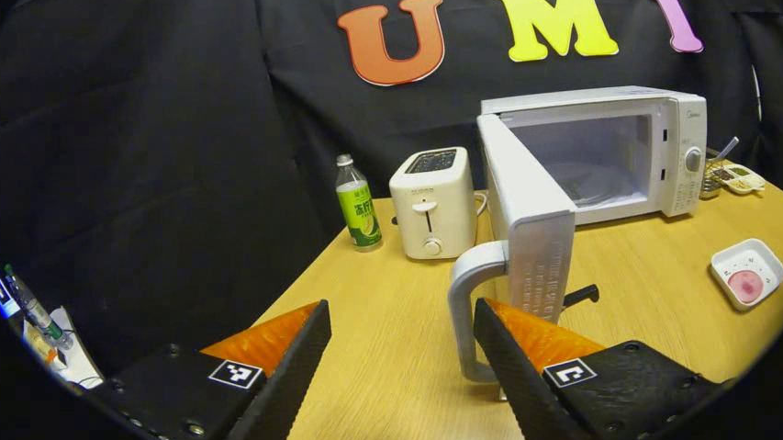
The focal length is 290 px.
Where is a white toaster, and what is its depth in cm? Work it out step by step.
Pixel: (430, 185)
Opposite edges: (394, 211), (473, 199)
Apparent size = sqrt((473 - 394)**2 + (211 - 199)**2) = 80 px
Physical size ~ 12.2 cm
Distance = focal length * physical size / apparent size = 290 * 12.2 / 80 = 44.2 cm
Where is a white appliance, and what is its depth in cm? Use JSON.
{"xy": [593, 152], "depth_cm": 53.4}
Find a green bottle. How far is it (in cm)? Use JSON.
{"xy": [352, 189], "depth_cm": 49.0}
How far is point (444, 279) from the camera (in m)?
0.405
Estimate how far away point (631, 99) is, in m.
0.339
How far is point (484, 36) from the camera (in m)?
0.693
